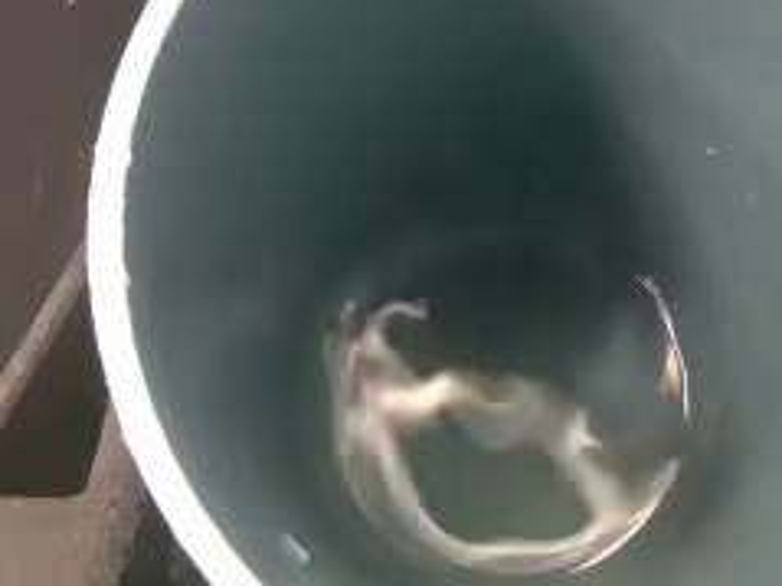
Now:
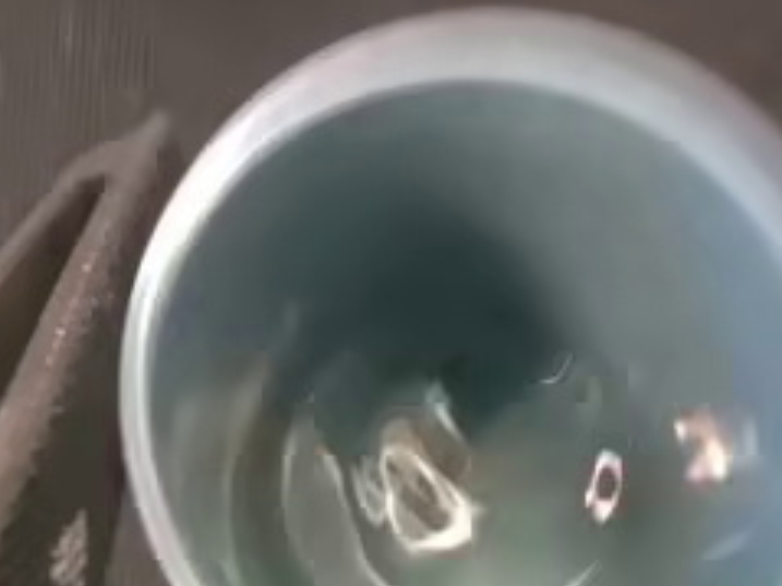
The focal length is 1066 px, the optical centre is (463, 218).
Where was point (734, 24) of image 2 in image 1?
hidden
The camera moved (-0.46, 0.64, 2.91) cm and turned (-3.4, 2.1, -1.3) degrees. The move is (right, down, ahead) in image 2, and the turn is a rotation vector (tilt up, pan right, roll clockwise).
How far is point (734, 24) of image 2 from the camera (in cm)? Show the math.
Match in image 1: hidden, so can't triangulate
Depth ≈ 23.2 cm
